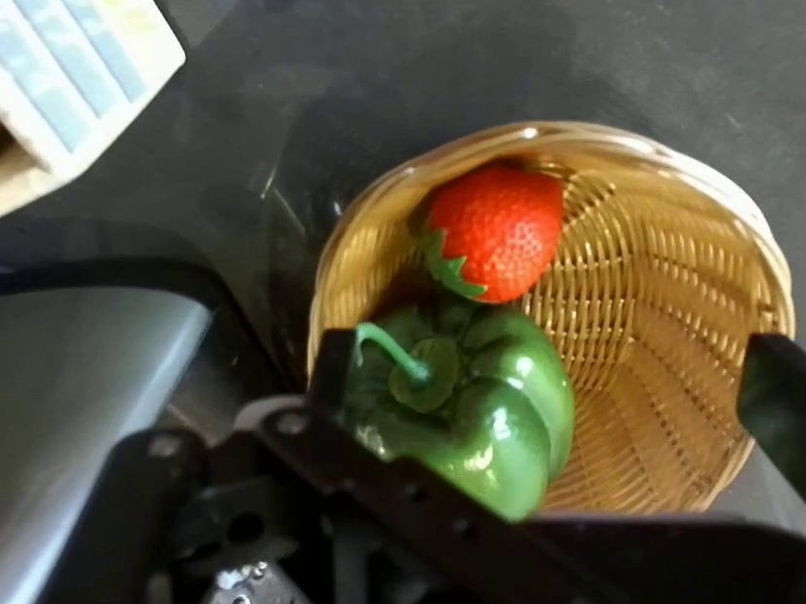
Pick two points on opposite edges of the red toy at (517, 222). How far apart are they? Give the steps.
Actual span ~ 4.3 cm
Opposite edges: (448, 257), (562, 200)
Apparent span = sqrt((562 - 448)**2 + (257 - 200)**2) = 127 px
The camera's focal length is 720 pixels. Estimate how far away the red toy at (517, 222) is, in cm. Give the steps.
Depth = focal length * actual span / apparent span = 720 * 4.3 / 127 = 24.4 cm
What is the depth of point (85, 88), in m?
0.19
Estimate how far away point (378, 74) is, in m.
0.24
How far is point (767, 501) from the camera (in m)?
0.35
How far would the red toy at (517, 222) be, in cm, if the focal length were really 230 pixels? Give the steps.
Depth = focal length * actual span / apparent span = 230 * 4.3 / 127 = 7.8 cm
